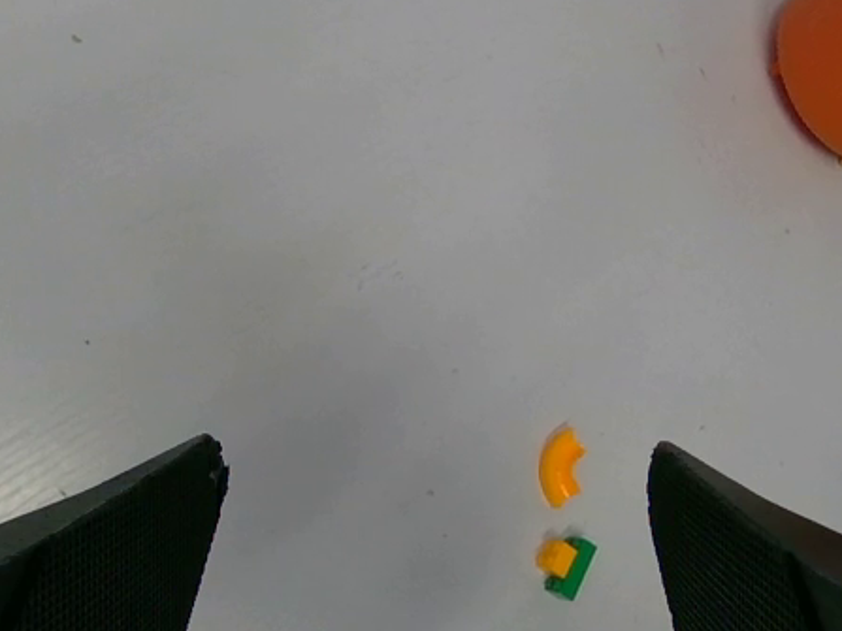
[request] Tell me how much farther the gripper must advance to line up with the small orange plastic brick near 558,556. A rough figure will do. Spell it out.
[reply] nine centimetres
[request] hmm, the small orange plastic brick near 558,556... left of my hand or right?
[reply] right
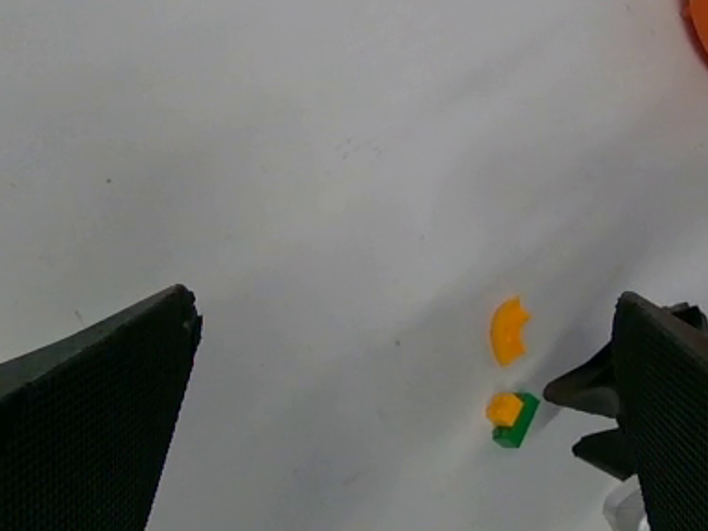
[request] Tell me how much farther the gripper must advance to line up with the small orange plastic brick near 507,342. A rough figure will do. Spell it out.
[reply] fourteen centimetres
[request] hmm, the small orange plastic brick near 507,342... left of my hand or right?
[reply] right
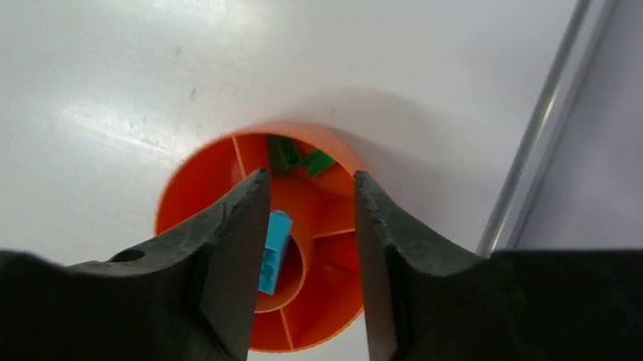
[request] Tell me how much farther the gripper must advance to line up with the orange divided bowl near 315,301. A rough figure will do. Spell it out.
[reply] one centimetre
